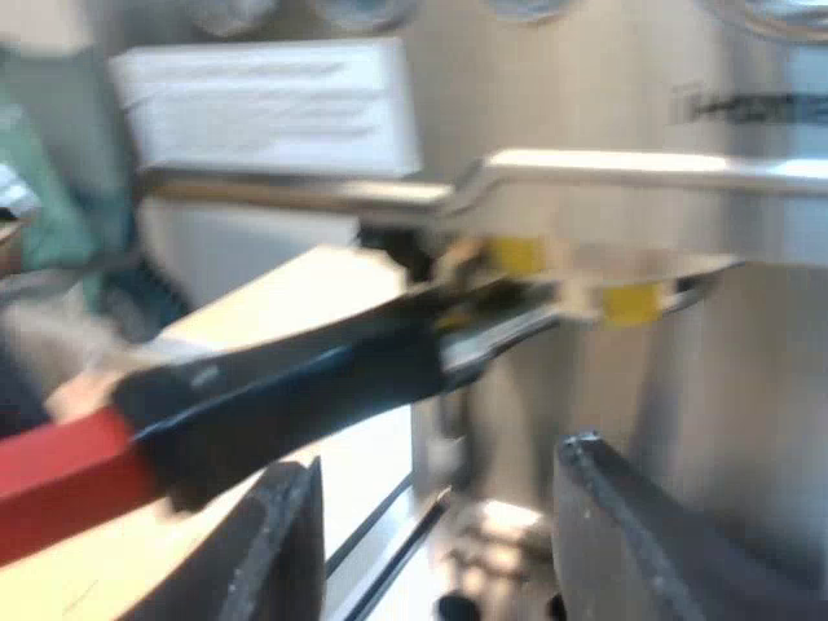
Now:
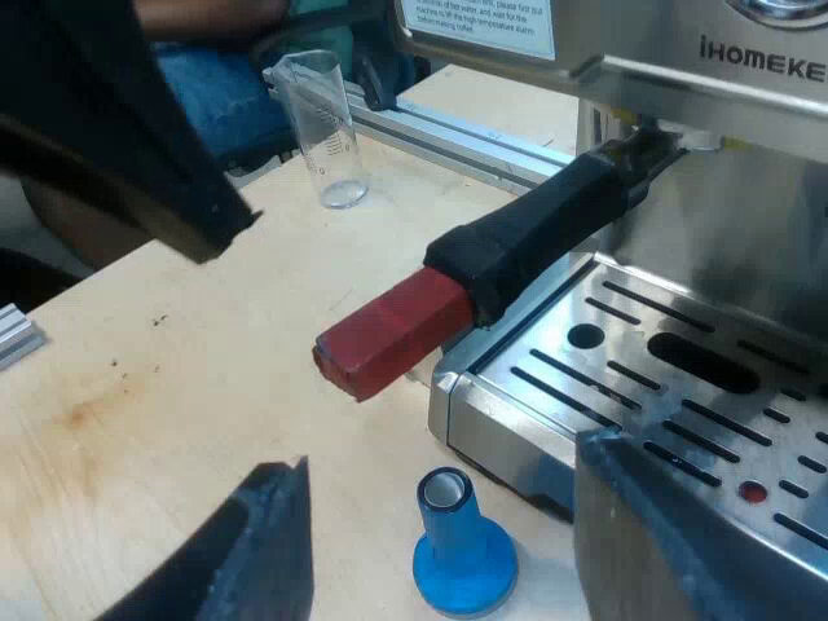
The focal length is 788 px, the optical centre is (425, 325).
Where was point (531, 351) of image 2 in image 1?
out of view
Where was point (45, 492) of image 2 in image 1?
out of view
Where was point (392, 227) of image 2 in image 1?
hidden
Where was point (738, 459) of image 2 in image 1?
out of view
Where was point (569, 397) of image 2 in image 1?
out of view
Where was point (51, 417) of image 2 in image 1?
out of view
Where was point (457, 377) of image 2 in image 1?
out of view
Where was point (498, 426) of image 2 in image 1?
out of view
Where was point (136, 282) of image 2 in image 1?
out of view
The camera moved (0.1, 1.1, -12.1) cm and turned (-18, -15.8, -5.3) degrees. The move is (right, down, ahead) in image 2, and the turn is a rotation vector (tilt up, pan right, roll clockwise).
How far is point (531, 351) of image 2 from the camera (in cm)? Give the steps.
In image 1: out of view, so can't triangulate
Depth ≈ 41.2 cm
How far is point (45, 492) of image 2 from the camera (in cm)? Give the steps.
In image 1: out of view, so can't triangulate
Depth ≈ 47.8 cm
